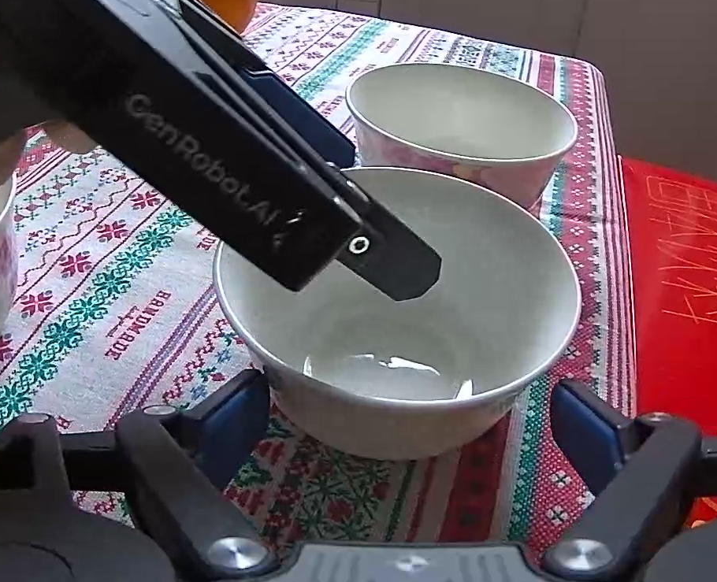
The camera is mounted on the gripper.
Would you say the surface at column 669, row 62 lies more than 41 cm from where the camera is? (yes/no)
yes

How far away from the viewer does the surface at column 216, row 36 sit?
17 cm

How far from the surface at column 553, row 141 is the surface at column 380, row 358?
14 cm

